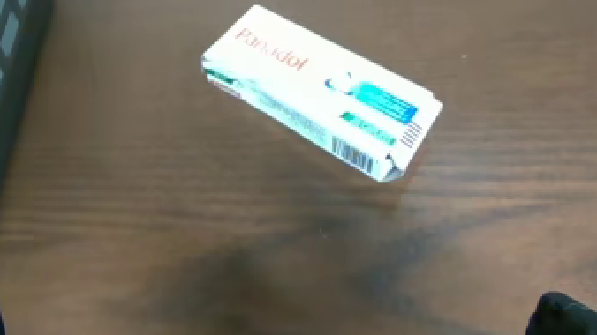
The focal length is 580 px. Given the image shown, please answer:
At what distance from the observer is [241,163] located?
31.6 centimetres

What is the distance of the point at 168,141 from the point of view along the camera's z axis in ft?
1.059

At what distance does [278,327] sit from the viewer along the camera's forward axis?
0.277 meters

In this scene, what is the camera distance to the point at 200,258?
0.292 metres

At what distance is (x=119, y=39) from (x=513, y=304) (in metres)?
0.273

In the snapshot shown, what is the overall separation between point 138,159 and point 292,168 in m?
0.087

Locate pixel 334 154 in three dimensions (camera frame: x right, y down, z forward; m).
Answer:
(0.019, -0.008, 0.314)

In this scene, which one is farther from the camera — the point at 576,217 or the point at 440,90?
the point at 440,90

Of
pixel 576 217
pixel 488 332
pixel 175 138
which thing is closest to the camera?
pixel 488 332

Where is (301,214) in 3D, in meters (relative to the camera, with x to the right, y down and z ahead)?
(0.001, 0.024, 0.302)

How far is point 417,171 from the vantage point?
312 millimetres

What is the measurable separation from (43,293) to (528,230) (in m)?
0.245

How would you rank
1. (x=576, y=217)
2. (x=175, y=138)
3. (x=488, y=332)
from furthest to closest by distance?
(x=175, y=138)
(x=576, y=217)
(x=488, y=332)

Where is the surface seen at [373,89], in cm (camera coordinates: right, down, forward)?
(3.9, -4.2, 30.6)

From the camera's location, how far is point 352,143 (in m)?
0.295

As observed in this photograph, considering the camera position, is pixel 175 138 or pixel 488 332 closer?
pixel 488 332

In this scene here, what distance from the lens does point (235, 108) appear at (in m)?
0.333

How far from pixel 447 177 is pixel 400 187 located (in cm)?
2.6

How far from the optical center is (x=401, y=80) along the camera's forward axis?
12.17 inches

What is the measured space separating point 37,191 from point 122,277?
7.3 cm

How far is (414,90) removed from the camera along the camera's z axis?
1.003 ft

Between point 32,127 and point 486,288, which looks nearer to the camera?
point 486,288

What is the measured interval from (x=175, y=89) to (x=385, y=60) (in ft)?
0.419
